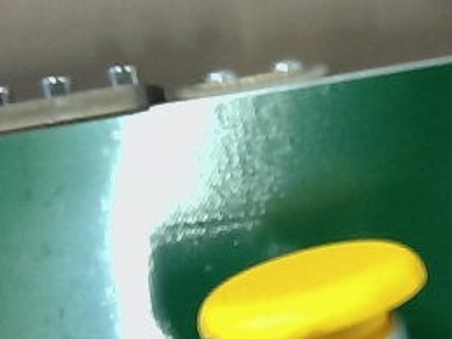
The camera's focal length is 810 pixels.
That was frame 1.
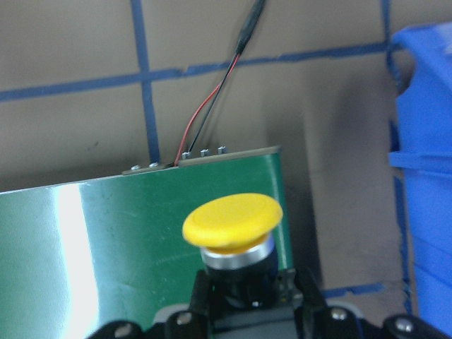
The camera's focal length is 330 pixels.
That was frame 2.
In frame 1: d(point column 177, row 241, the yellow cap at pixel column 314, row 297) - 4.7 cm.
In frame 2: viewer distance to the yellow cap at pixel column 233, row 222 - 14.0 cm.
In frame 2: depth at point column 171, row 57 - 31.5 cm.
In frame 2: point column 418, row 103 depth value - 27.5 cm.
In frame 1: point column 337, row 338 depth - 14.0 cm.
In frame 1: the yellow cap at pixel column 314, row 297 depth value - 14.0 cm.
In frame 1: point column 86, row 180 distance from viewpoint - 17.9 cm.
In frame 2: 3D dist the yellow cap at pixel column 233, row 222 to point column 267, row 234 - 1.7 cm.
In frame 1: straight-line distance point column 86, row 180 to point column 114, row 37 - 7.7 cm.
